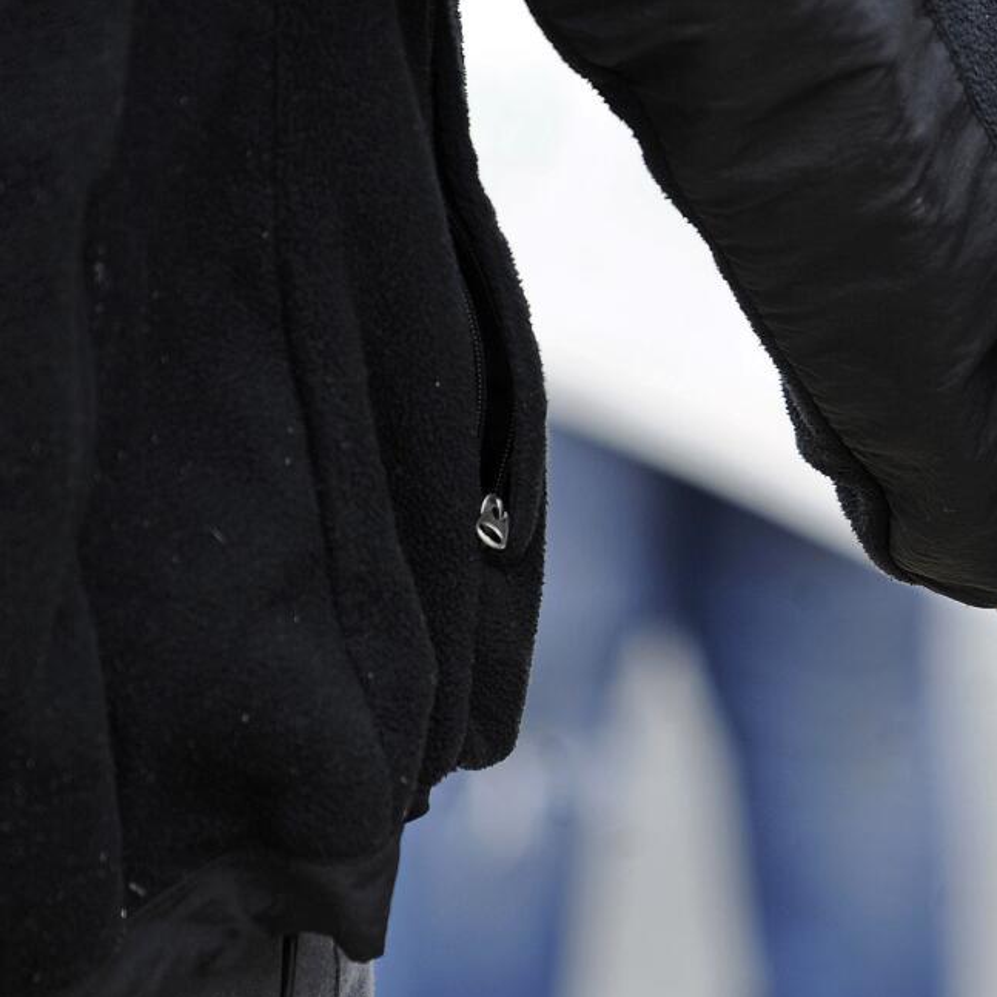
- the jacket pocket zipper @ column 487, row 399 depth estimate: 1.58 m.
